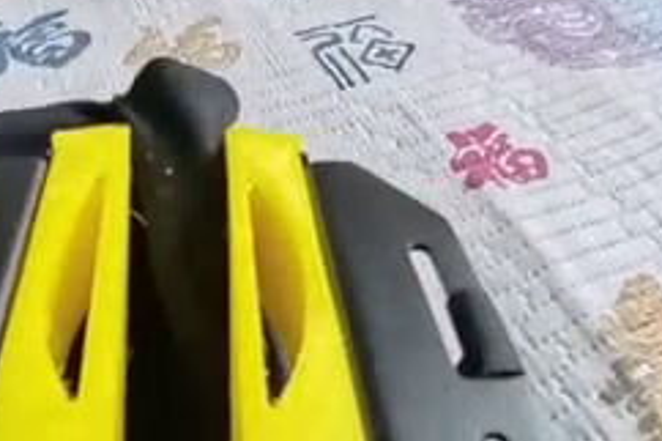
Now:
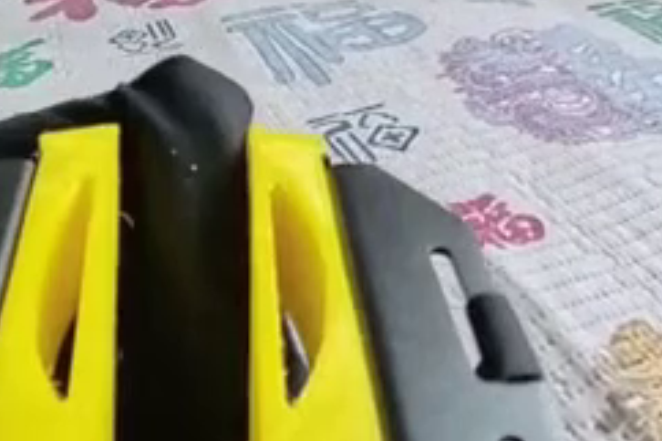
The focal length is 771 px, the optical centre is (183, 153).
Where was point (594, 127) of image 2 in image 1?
[600, 49]
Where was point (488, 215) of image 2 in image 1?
[489, 148]
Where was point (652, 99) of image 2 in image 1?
[659, 21]
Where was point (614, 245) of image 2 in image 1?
[620, 186]
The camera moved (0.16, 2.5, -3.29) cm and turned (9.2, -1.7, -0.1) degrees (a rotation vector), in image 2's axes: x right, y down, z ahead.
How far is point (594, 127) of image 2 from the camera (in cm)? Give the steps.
In image 1: (600, 49)
Lens distortion: too large to triangulate
Depth by eye ~ 48.3 cm
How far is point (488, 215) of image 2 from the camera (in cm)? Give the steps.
In image 1: (489, 148)
Lens distortion: too large to triangulate
Depth by eye ~ 41.3 cm
